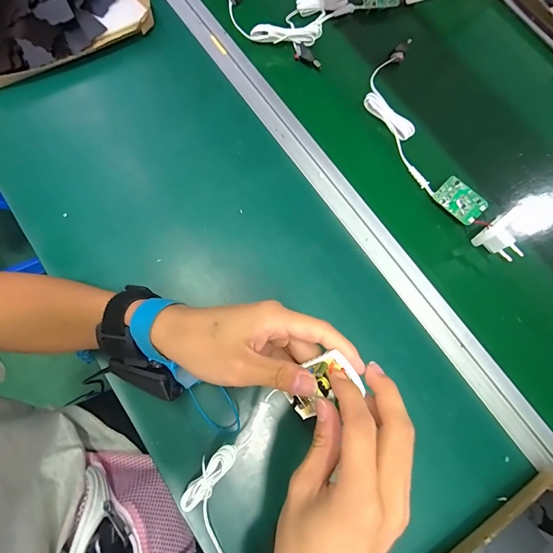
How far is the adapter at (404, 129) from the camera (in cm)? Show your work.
Edges: (398, 45), (512, 261)
Real size ≈ 29.9 cm
Size in pixels = √((512 − 398)² + (261 − 45)²) = 244 px
Focal length ≈ 340 px
Distance = focal length × real size ÷ size in pixels = 340 × 29.9 ÷ 244 = 41.7 cm
